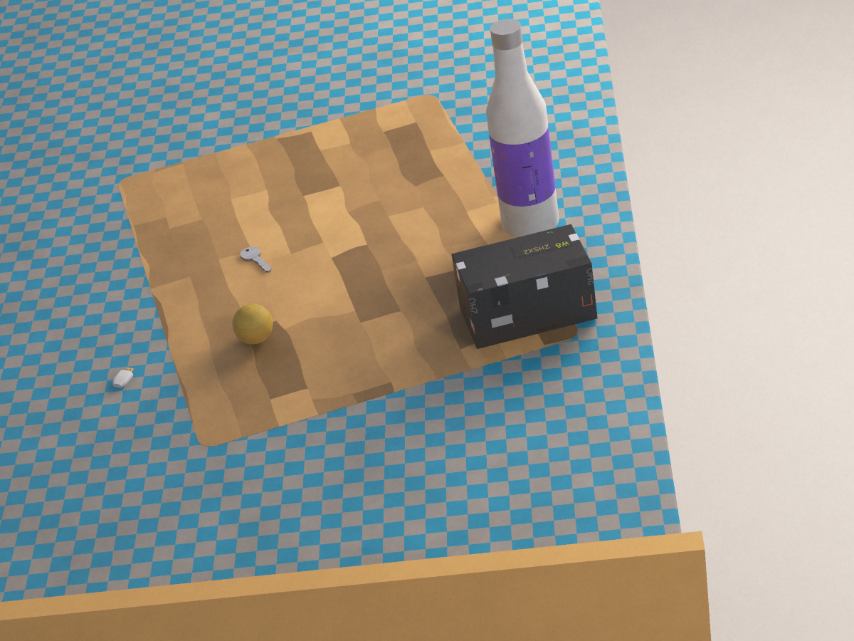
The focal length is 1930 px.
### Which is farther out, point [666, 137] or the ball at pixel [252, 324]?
point [666, 137]

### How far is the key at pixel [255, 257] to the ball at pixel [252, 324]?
roughly 15 cm

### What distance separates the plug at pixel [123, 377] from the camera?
roughly 188 cm

